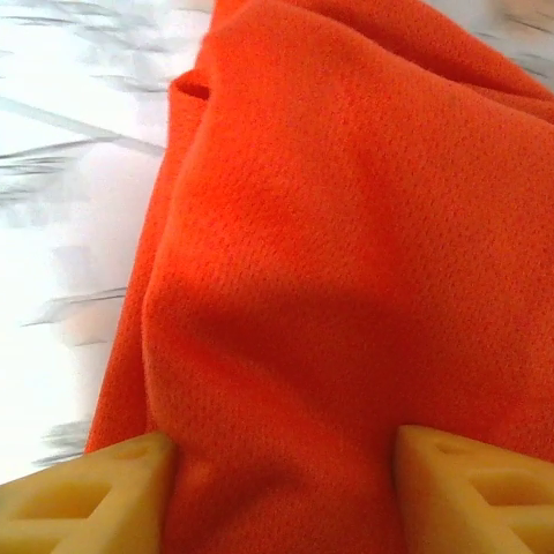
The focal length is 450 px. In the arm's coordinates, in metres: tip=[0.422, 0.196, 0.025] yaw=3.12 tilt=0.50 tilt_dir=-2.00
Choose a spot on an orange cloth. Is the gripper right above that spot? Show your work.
Orange cloth: pixel (394, 237)
Going straight down, the gripper lands at: (291, 448)
Offset right in the image ≈ 0.018 m
Offset up in the image ≈ 0.042 m
Image right, in the arm's axes = (cos(yaw), sin(yaw)) = (cos(3.12), sin(3.12)) = (-1.000, 0.022)
Image up, in the arm's axes = (-sin(yaw), cos(yaw)) = (-0.022, -1.000)
Move = offset right * image right + offset up * image up = 0.018 * (-1.000, 0.022) + 0.042 * (-0.022, -1.000) = (-0.019, -0.042) m
Target = tip + move = (0.422, 0.196) + (-0.019, -0.042) = (0.403, 0.154) m
Distance to move = sqrt((-0.019)^2 + (-0.042)^2) = 0.046 m
Lined up (within 0.02 m)? 0.046 >= 0.02, so no
